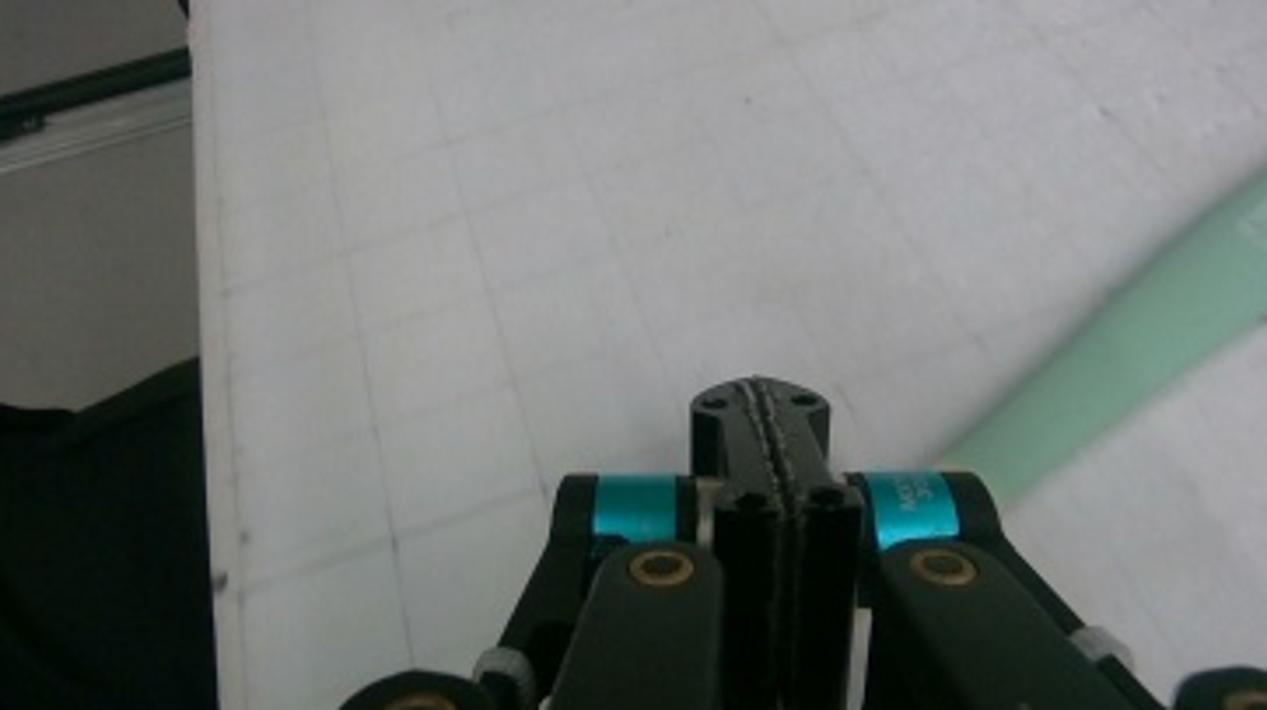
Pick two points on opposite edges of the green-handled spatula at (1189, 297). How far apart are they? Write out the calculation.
Actual size ≈ 1.7 cm
Opposite edges: (1157, 257), (1225, 342)
Size in the image = √((1225 − 1157)² + (342 − 257)²) = 109 px
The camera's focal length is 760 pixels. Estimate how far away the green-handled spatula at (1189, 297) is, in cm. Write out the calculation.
Depth = focal length × actual size ÷ size in the image = 760 × 1.7 ÷ 109 = 11.9 cm
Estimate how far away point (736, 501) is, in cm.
7.6
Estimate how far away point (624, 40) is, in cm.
16.3
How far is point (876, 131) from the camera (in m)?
0.144
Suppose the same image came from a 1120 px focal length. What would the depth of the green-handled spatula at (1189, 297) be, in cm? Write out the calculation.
Depth = focal length × actual size ÷ size in the image = 1120 × 1.7 ÷ 109 = 17.5 cm
